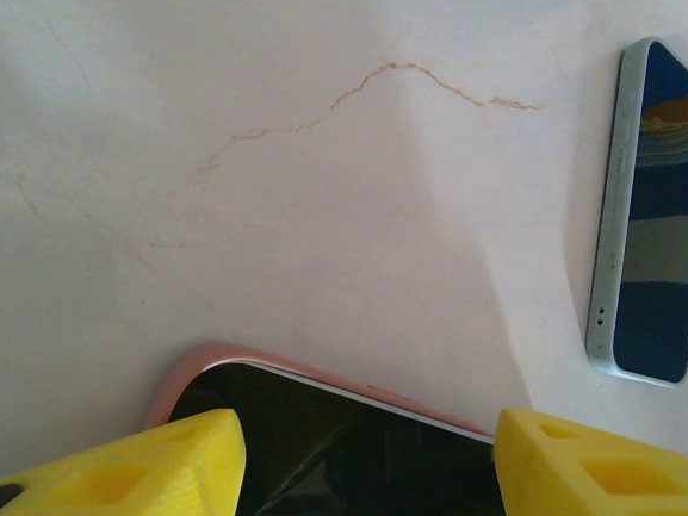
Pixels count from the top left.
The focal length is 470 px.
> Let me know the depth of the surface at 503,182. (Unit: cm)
Around 16.1 centimetres.
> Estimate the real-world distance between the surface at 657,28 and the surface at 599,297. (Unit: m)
approx 0.147 metres
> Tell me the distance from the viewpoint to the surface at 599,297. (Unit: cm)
Approximately 18.5 centimetres.
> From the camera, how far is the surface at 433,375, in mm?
It's 142 millimetres away.
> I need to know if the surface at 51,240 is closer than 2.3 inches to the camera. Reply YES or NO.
NO
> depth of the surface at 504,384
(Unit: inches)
Roughly 6.3 inches from the viewpoint.
